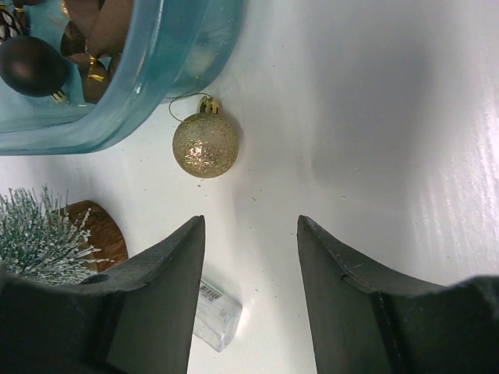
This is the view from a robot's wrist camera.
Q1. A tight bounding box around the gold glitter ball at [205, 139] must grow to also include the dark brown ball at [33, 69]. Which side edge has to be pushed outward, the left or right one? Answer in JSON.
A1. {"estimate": "left"}

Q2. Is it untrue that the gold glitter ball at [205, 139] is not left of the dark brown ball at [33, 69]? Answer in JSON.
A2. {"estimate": "no"}

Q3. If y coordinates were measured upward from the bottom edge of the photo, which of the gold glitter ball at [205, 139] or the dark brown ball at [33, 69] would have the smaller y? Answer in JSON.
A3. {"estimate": "the gold glitter ball"}

